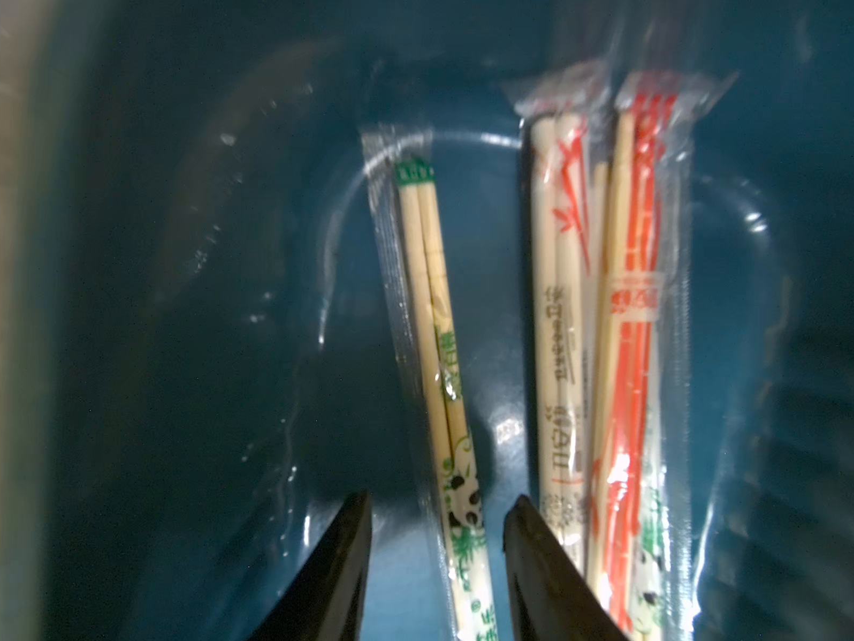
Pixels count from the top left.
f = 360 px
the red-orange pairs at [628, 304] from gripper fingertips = 73 millimetres
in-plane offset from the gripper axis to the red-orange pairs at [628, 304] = 50 millimetres to the right, then 49 millimetres up
